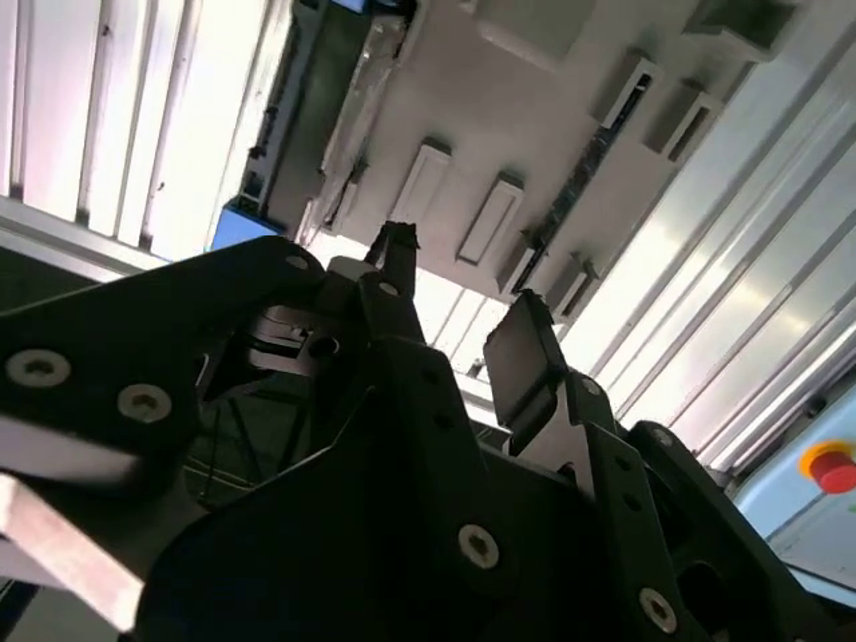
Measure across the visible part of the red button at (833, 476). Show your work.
Physical size ≈ 2.8 cm
Edges: (833, 452), (833, 492)
Size in the image = 492 - 452 = 40 px
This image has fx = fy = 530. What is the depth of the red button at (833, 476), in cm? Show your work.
Depth = focal length * physical size / size in the image = 530 * 2.8 / 40 = 37.1 cm
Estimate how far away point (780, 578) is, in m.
0.087
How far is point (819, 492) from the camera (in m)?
0.394
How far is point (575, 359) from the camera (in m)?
0.381
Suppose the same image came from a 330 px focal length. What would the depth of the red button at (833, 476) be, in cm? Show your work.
Depth = focal length * physical size / size in the image = 330 * 2.8 / 40 = 23.1 cm
